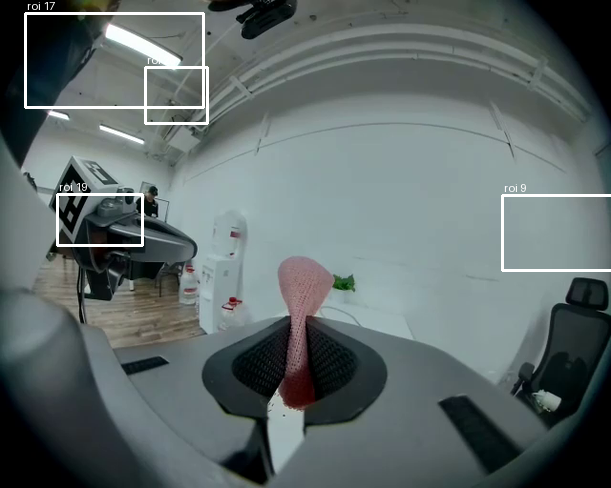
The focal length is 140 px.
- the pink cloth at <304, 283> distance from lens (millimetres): 120
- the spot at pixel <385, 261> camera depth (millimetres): 851
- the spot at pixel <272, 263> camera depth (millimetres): 1249
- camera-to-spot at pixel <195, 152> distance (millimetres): 2689
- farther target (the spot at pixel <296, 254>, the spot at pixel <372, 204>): spot at pixel <296, 254>
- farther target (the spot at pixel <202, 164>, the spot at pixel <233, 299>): spot at pixel <202, 164>
